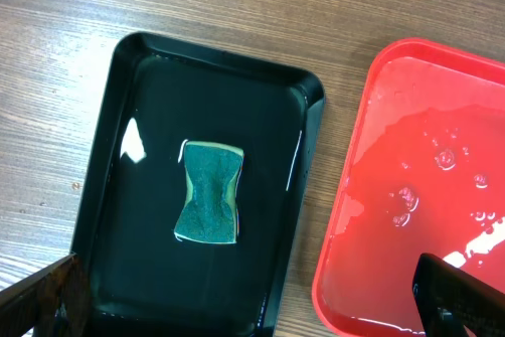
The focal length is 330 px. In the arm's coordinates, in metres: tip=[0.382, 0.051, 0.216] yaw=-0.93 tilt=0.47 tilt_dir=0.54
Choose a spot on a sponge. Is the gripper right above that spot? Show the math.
Sponge: pixel (209, 193)
Where the gripper would land: (238, 193)
Gap right in the image ≈ -0.027 m
Gap up in the image ≈ 0.002 m
Image right, in the arm's axes = (cos(yaw), sin(yaw)) = (cos(-0.93), sin(-0.93)) = (0.598, -0.802)
Image up, in the arm's axes = (-sin(yaw), cos(yaw)) = (0.802, 0.598)
Move = gap right × image right + gap up × image up = -0.027 × (0.598, -0.802) + 0.002 × (0.802, 0.598) = (-0.015, 0.023) m
Target = tip + move = (0.382, 0.051) + (-0.015, 0.023) = (0.367, 0.074) m
Distance to move = √((-0.015)² + 0.023²) = 0.027 m
Lined up (within 0.02 m)? 0.027 ≥ 0.02, so no
